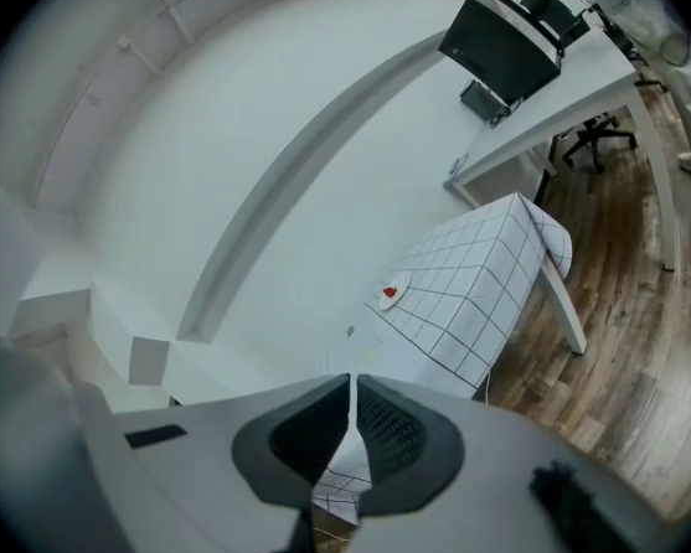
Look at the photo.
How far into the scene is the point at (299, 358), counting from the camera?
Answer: Around 96.1 cm.
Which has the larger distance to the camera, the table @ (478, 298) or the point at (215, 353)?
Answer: The point at (215, 353).
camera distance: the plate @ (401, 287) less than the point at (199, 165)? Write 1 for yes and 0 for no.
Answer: 1
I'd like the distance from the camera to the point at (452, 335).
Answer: Around 27.4 cm.
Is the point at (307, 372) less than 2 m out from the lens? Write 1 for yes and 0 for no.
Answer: 1
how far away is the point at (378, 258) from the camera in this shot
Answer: Around 93.6 cm.
